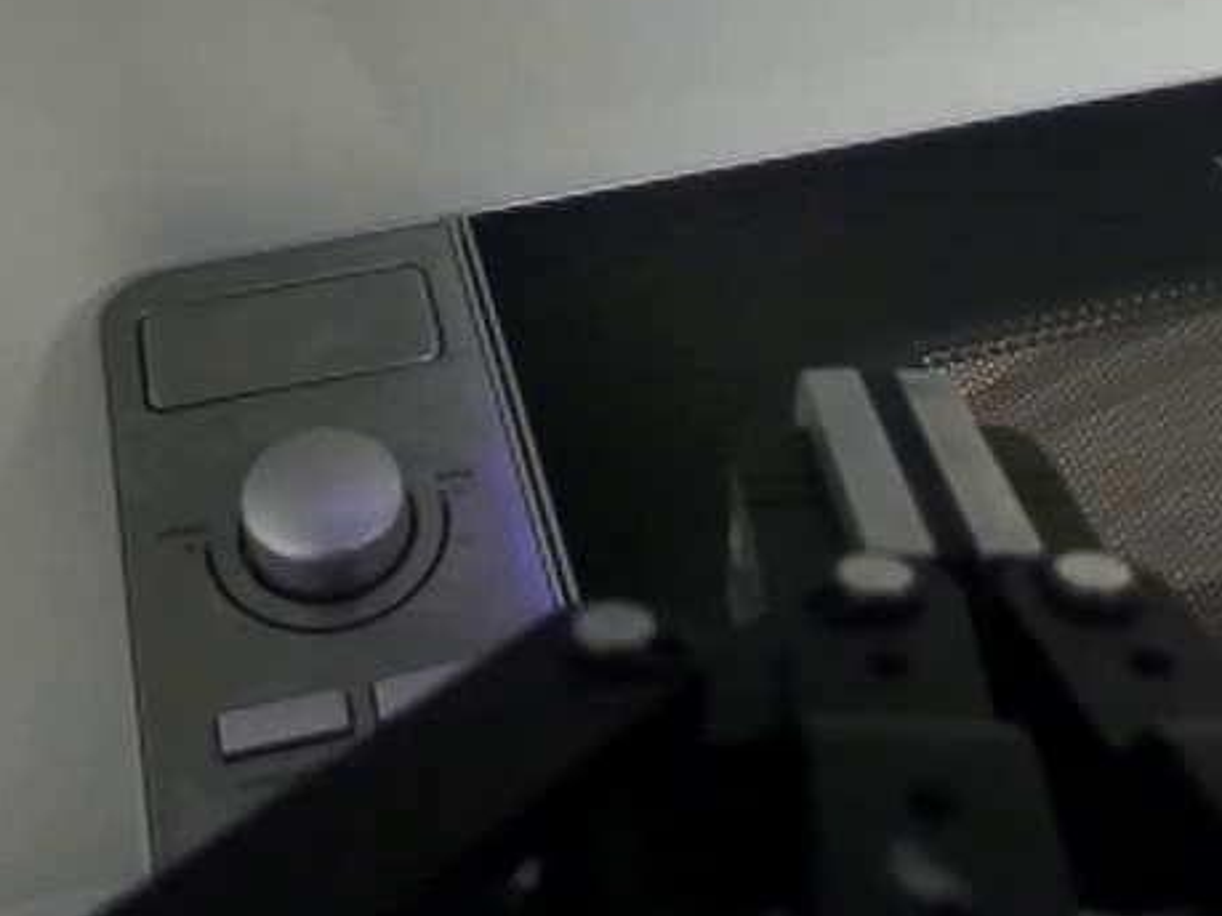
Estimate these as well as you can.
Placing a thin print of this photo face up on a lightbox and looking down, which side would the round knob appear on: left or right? Left.
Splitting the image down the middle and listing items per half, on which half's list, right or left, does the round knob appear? Left.
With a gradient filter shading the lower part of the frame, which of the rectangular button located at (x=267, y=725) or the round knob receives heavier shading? The rectangular button.
